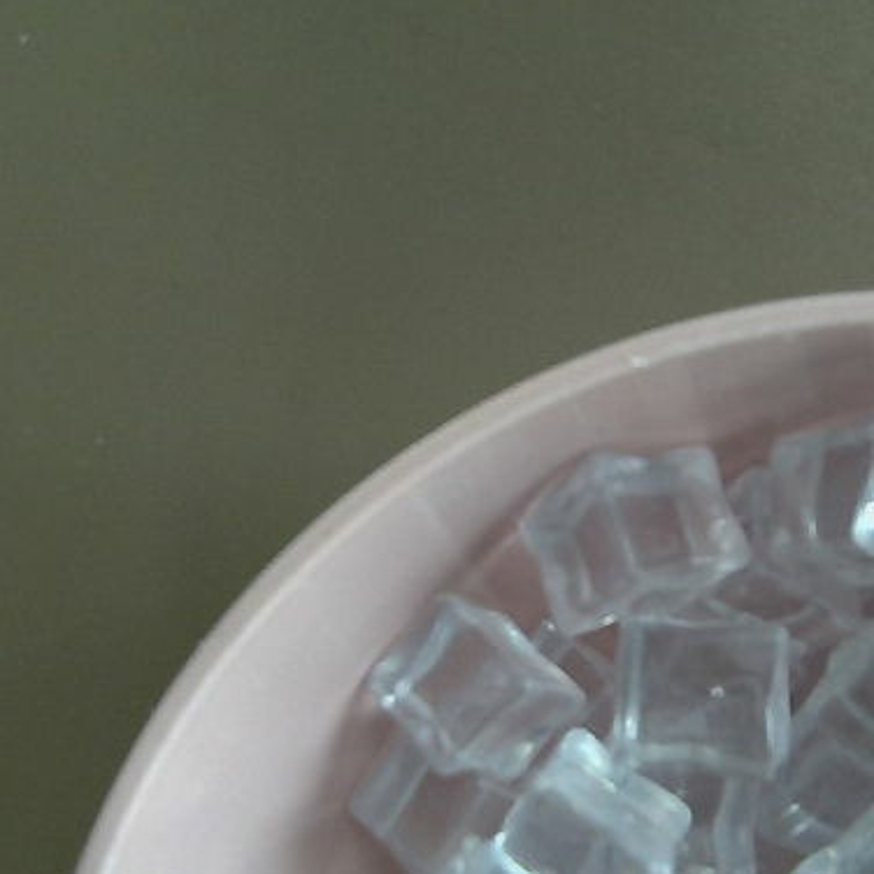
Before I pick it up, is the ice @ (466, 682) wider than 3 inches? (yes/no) No.
